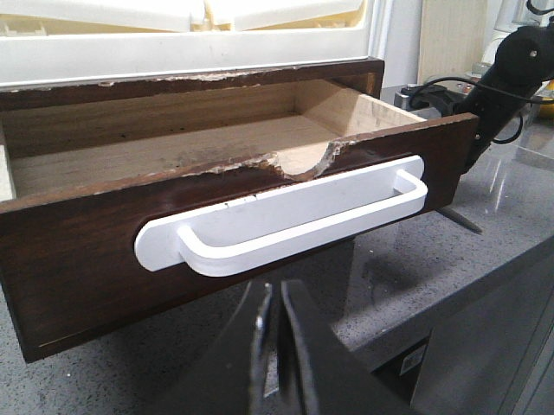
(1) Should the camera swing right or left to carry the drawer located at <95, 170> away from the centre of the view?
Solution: Right
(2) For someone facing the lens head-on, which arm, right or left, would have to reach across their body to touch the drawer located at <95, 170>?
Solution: Left
